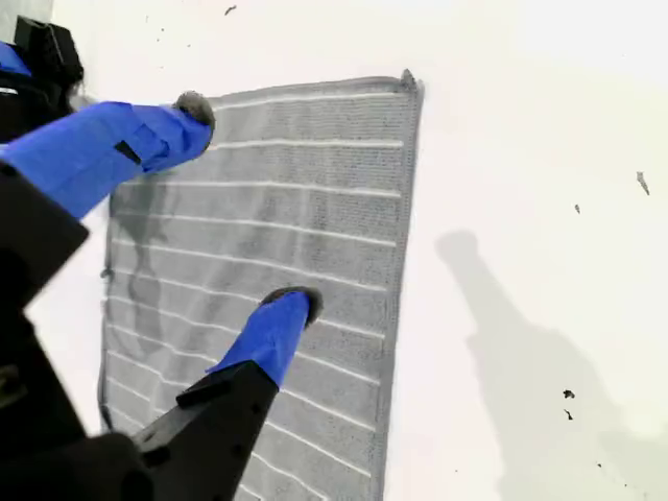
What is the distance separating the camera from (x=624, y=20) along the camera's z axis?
0.543 ft

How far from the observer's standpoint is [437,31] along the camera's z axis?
0.688ft

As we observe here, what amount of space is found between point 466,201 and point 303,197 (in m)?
0.097

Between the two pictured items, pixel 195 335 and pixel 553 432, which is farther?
pixel 195 335

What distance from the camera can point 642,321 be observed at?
0.563 ft

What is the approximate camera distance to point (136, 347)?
1.286 ft

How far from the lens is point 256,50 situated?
0.286 metres

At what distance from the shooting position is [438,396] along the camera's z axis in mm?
223

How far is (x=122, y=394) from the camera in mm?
407

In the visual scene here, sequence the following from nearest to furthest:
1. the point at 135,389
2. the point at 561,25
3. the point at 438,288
the point at 561,25, the point at 438,288, the point at 135,389

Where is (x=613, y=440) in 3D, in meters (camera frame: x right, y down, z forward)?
(0.104, 0.072, 0.179)

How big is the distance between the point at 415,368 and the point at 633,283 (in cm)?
10.1

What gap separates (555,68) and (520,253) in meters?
0.073

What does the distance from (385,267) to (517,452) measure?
0.327 ft

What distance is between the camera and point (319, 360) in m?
0.266

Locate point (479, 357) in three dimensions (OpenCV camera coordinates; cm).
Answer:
(6.3, 4.8, 21.0)

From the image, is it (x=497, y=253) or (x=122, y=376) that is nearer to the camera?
(x=497, y=253)

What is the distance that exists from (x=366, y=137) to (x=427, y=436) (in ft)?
0.490

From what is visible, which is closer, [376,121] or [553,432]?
[553,432]

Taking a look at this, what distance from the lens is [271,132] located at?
280mm

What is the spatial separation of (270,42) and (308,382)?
0.200 meters

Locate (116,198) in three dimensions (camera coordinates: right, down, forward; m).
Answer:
(-0.193, -0.045, 0.412)

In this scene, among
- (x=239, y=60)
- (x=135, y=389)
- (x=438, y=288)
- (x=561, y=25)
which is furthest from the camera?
(x=135, y=389)
